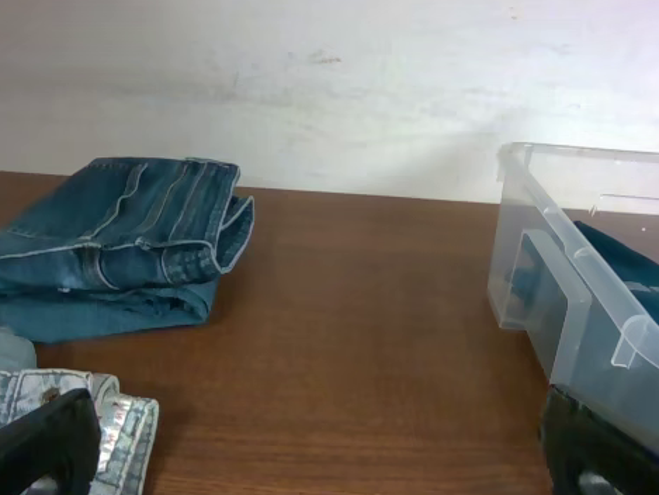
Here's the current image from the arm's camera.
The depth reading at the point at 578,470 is 8 cm.
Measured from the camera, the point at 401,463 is 28 cm away.
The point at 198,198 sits 44 cm from the camera.
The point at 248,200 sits 47 cm from the camera.
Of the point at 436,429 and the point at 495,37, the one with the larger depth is the point at 495,37.
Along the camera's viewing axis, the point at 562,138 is 58 cm out.
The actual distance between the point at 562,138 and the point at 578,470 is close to 58 cm.
